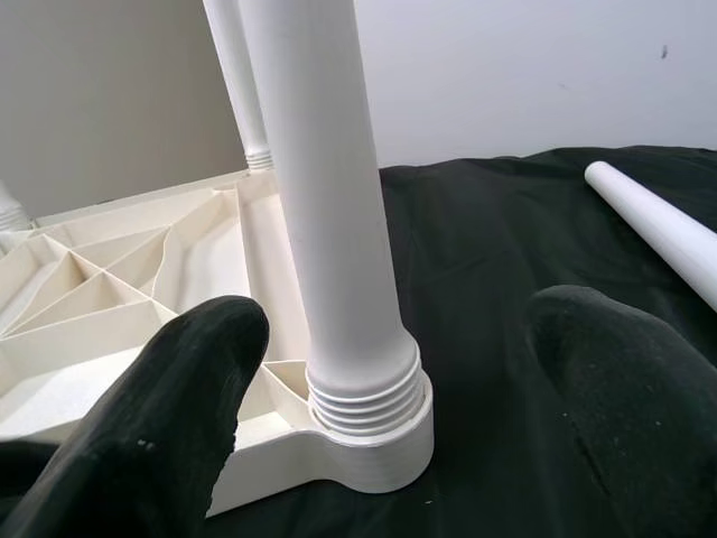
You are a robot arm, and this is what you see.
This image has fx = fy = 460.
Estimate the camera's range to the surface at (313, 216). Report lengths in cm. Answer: about 15.7 centimetres
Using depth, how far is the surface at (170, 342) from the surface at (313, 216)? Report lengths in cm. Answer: about 9.0 centimetres
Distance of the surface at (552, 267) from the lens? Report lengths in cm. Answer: about 30.9 centimetres
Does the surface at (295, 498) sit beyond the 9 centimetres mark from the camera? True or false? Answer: true
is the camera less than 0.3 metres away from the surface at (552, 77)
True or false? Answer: false
